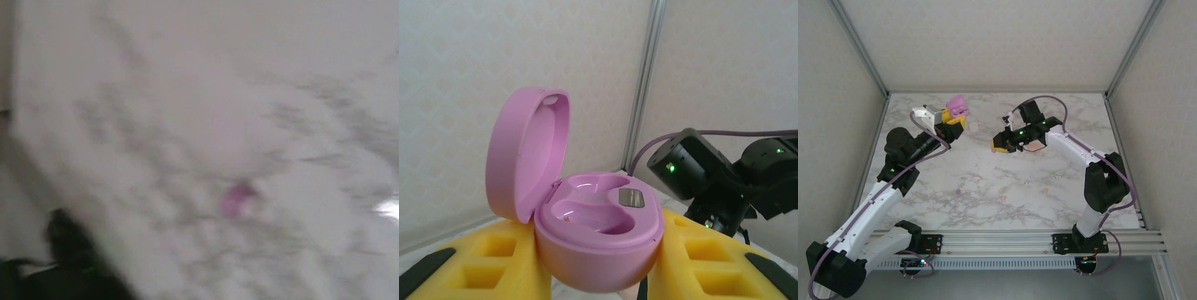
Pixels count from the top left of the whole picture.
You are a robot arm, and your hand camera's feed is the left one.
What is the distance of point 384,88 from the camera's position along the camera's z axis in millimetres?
253

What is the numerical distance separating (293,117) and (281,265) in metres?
0.090

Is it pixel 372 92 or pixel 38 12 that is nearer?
pixel 372 92

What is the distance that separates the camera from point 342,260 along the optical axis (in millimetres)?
286

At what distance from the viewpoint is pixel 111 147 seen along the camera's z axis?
1.513ft

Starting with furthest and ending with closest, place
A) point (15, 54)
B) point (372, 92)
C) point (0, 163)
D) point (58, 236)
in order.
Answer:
point (0, 163)
point (15, 54)
point (58, 236)
point (372, 92)

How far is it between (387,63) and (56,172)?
0.404m

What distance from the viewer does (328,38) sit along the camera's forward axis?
0.890 ft

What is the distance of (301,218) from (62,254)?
31.0 centimetres

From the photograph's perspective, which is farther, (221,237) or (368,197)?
(221,237)

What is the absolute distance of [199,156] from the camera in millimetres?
366

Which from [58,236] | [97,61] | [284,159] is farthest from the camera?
[58,236]

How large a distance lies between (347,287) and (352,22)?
0.136 meters

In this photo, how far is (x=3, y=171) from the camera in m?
0.706

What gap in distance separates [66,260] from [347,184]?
1.077 ft

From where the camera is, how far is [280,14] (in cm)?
29.2

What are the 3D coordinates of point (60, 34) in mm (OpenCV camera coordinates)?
(-138, -115, 509)

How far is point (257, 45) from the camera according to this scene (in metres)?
0.309

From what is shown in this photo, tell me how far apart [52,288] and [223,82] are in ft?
0.842

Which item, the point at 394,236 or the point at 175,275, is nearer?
the point at 394,236

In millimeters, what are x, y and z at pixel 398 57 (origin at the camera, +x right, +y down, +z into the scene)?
(88, -42, 245)

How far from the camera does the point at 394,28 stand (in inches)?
9.60

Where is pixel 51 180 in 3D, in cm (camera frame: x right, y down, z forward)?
(-16.8, 3.5, 58.4)
